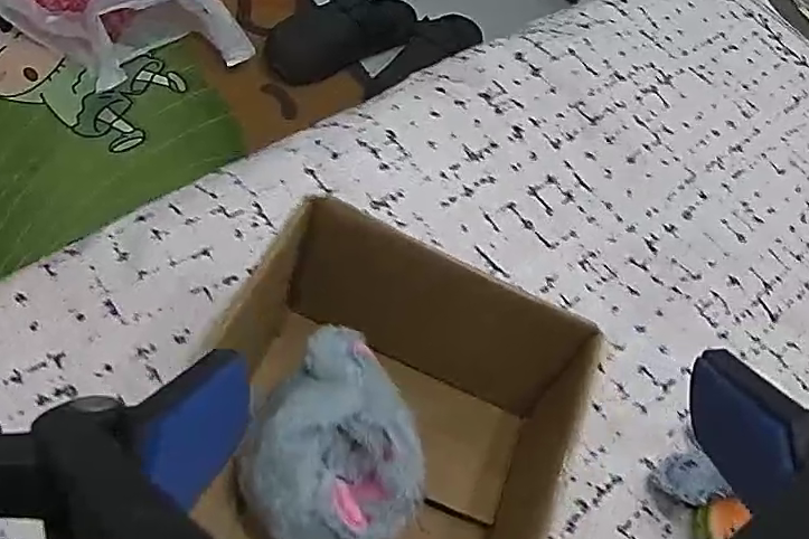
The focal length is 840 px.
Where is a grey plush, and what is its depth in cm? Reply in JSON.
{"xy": [335, 435], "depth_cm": 33.6}
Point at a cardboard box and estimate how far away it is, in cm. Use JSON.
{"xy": [496, 369], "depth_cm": 41.0}
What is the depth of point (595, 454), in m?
0.435
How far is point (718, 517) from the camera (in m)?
0.398
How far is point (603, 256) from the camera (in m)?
0.533
